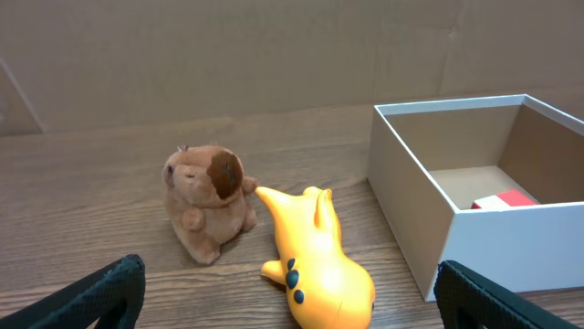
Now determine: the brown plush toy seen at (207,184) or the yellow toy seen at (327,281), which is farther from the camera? The brown plush toy
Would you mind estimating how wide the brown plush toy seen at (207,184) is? 0.087 m
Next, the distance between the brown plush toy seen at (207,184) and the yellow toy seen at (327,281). 0.129 m
